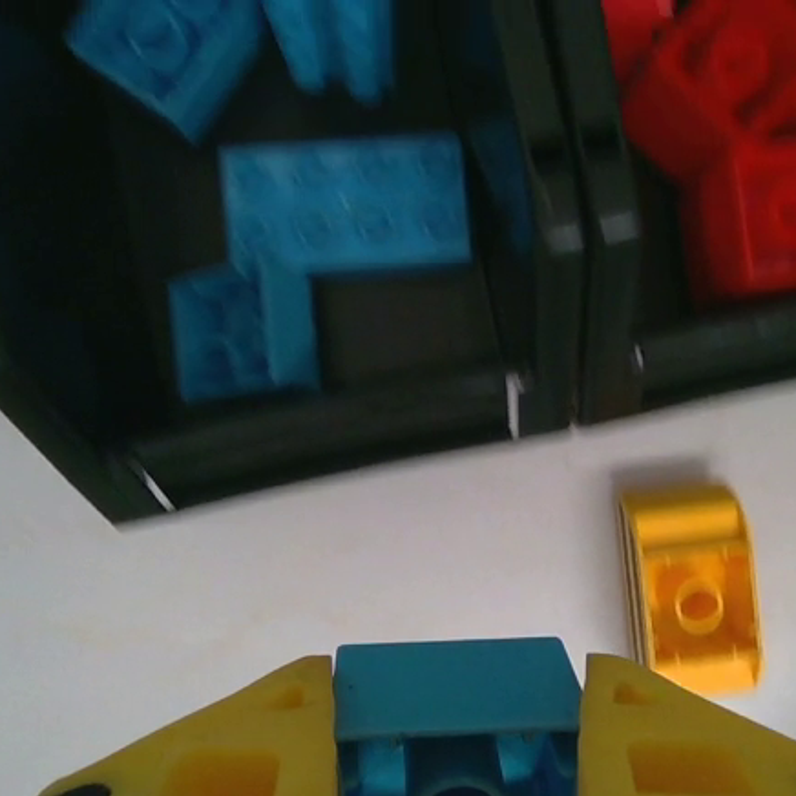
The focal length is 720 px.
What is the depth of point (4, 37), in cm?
15.6
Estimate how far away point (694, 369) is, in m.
0.175
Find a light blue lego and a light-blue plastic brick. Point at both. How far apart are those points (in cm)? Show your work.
Light blue lego: pixel (340, 205), depth ≈ 18.9 cm
Light-blue plastic brick: pixel (241, 329), depth ≈ 18.9 cm
Offset in the image plane ≈ 4.2 cm
Depth offset = 18.9 - 18.9 = 0.0 cm
Distance = sqrt(offset in the image plane^2 + depth offset^2) = sqrt(4.2^2 + 0.0^2) = 4.2 cm
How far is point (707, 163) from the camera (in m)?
0.182
